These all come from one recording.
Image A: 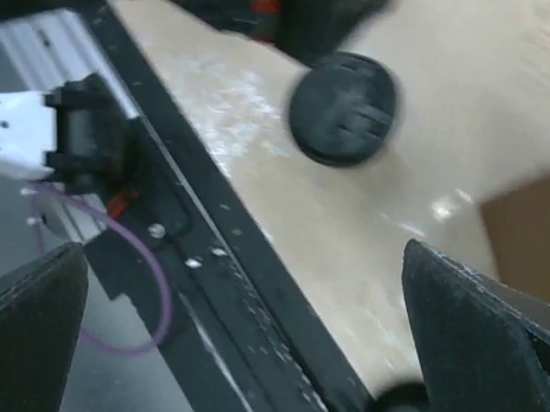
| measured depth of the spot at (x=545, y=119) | 0.510m |
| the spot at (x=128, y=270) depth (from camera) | 0.555m |
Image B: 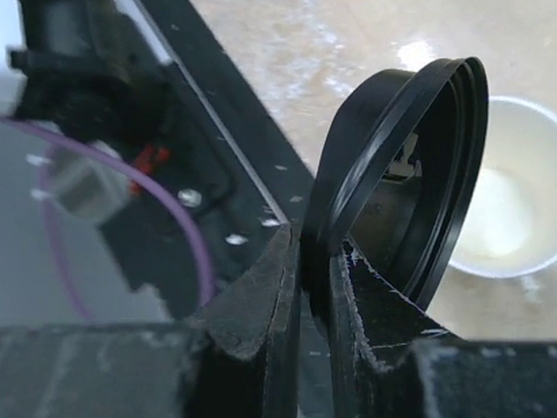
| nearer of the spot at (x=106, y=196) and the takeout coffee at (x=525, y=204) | the takeout coffee at (x=525, y=204) |
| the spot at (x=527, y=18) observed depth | 0.356m |
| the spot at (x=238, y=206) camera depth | 0.410m |
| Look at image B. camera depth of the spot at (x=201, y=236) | 0.414m |
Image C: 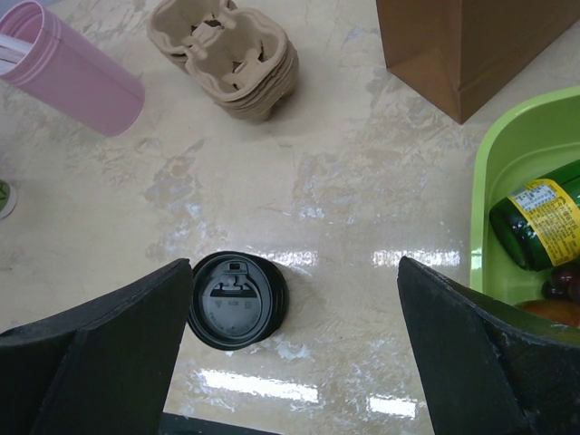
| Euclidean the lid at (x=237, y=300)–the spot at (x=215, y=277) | 0.033m |
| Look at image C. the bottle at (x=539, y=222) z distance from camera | 0.255m |
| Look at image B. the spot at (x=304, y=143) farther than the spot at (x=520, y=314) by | 0.068m |
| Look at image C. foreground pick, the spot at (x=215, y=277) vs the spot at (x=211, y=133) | the spot at (x=215, y=277) |
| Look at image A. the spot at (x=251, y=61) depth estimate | 0.561m |
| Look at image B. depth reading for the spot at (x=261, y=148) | 0.415m |
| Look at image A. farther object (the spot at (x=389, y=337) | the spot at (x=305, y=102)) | the spot at (x=389, y=337) |
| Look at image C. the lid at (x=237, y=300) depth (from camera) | 0.345m |
